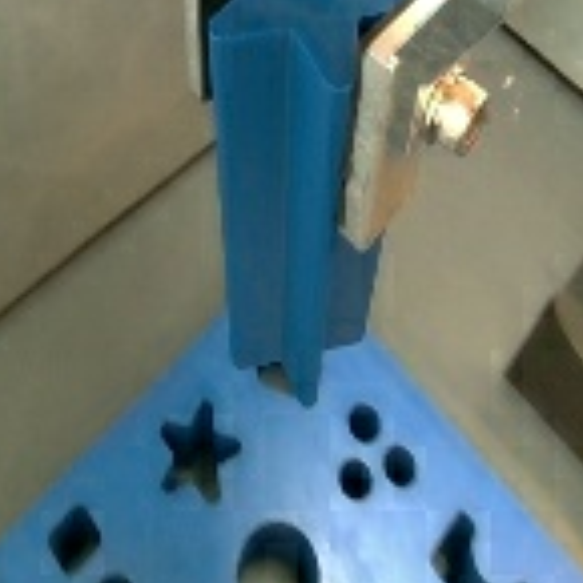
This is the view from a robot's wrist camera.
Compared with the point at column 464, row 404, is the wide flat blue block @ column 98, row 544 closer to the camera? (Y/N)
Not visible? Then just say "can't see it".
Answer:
Y
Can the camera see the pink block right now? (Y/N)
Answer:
N
